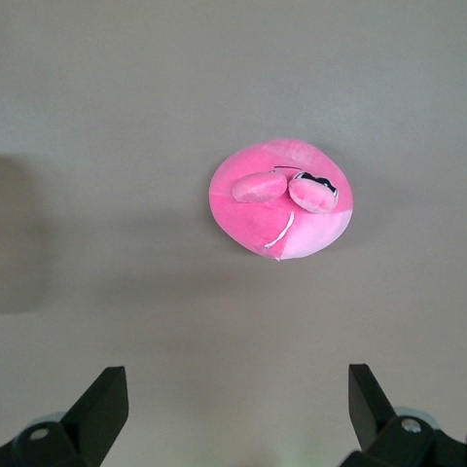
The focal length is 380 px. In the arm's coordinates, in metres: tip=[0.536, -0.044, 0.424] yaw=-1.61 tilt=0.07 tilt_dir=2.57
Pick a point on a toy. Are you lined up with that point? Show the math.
Toy: at (281, 198)
Going straight down, the gripper lands at: (260, 240)
Gap right in the picture ≈ 0.025 m
Gap up in the picture ≈ 0.052 m
Picture right, in the arm's axes = (cos(yaw), sin(yaw)) = (cos(-1.61), sin(-1.61)) = (-0.039, -0.999)
Picture up, in the arm's axes = (-sin(yaw), cos(yaw)) = (0.999, -0.039)
Move = gap right · picture right + gap up · picture up = 0.025 · (-0.039, -0.999) + 0.052 · (0.999, -0.039) = (0.051, -0.027) m
New position = tip + move = (0.536, -0.044) + (0.051, -0.027) = (0.587, -0.071) m
Length of the move = √(0.051² + (-0.027)²) = 0.058 m
Lined up (within 0.02 m)? 0.058 ≥ 0.02, so no
